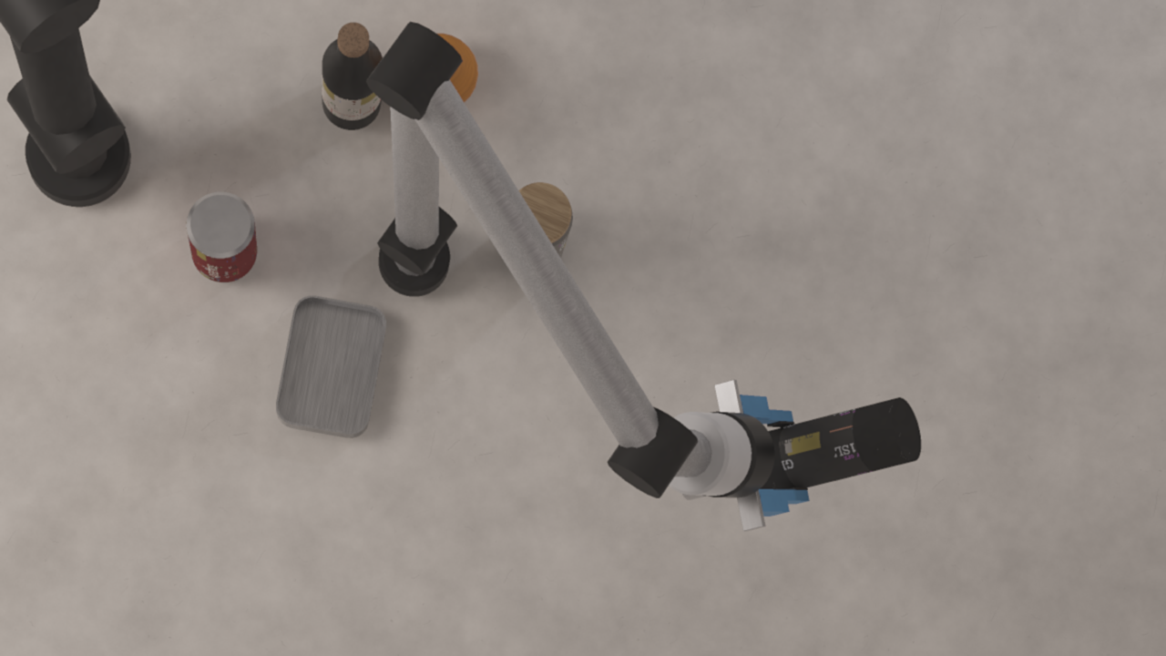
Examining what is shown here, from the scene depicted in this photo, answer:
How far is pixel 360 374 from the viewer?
127.50 inches

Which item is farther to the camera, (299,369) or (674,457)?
(299,369)

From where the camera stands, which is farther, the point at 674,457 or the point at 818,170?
the point at 818,170

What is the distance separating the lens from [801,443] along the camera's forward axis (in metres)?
2.965

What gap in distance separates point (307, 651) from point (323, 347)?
304mm

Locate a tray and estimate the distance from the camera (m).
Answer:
[331,366], 3.238 m

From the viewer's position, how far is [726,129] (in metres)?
3.321

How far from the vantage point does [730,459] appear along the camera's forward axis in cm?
280.4

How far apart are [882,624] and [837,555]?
3.22 inches

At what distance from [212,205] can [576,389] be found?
412 millimetres

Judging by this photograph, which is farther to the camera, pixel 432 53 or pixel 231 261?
pixel 231 261

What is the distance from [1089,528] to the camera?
10.725 feet

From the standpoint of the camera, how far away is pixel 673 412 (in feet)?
10.693

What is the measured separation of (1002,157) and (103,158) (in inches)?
36.06

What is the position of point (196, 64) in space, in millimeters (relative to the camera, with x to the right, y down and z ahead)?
(-393, -268, 3291)

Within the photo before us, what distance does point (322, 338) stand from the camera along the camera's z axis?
324.3 centimetres

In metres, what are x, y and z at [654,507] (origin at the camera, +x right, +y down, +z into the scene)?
(0.071, 0.179, 3.239)

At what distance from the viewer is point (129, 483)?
3.202 meters
